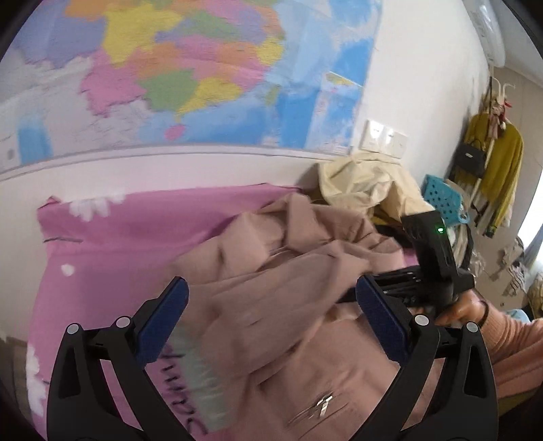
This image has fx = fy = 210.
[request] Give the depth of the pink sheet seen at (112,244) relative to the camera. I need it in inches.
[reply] ~12.0 in
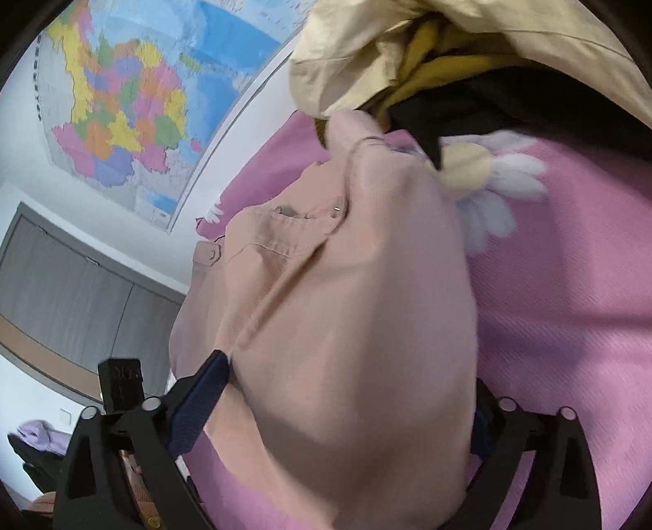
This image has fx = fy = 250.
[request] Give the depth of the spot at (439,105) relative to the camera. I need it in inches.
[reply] ~5.5 in
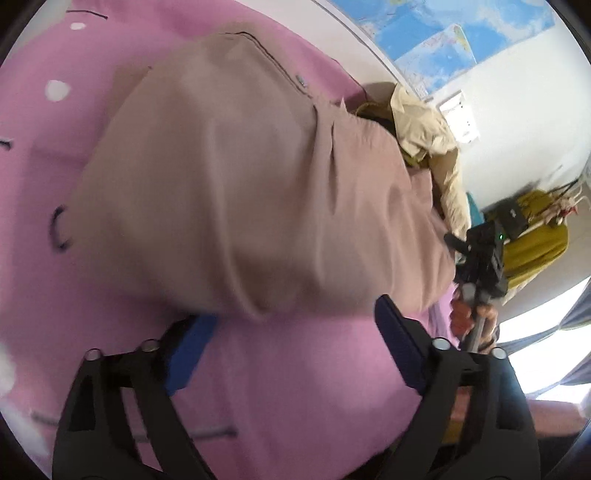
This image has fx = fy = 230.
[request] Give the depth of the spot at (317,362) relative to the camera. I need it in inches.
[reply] ~5.2 in
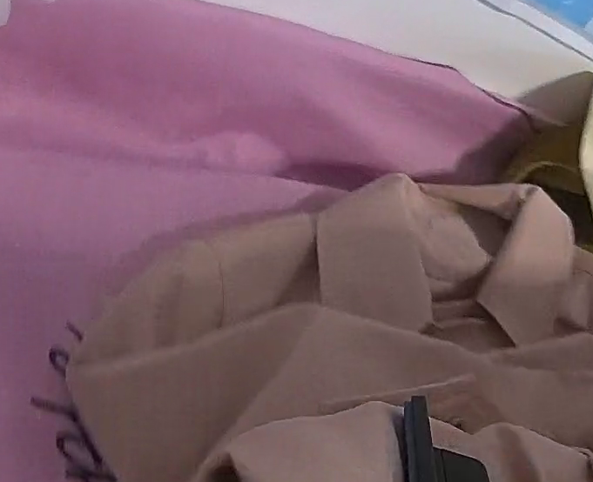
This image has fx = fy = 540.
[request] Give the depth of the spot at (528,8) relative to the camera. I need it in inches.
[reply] ~13.7 in
